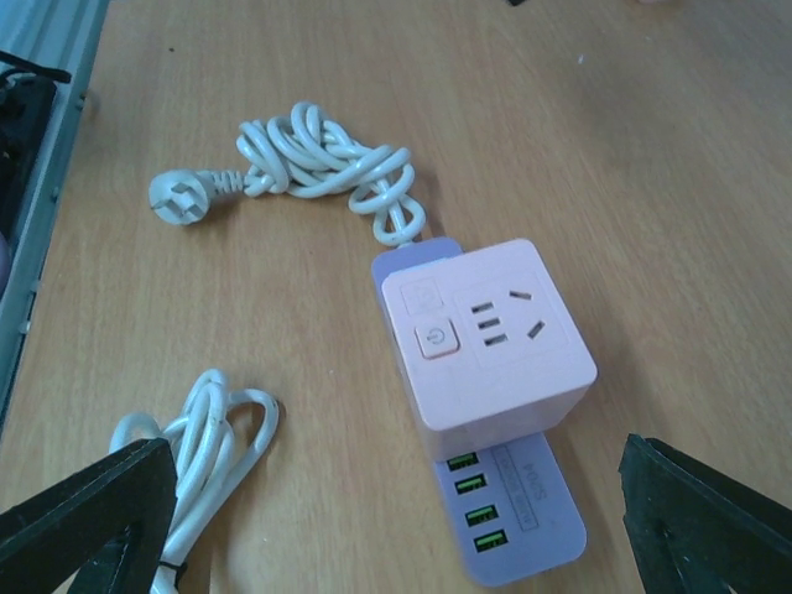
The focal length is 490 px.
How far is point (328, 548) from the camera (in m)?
0.215
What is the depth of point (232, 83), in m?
0.388
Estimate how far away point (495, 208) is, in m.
0.305
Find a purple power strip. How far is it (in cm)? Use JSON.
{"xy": [517, 525], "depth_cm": 18.7}
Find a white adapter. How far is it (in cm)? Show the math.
Position in the image: (496, 361)
Edges: (402, 371), (572, 321)
Apparent size = √((572 − 402)² + (371 − 321)²) = 177 px
True size ≈ 5.9 cm
Depth = focal length × true size ÷ apparent size = 490 × 5.9 ÷ 177 = 16.3 cm
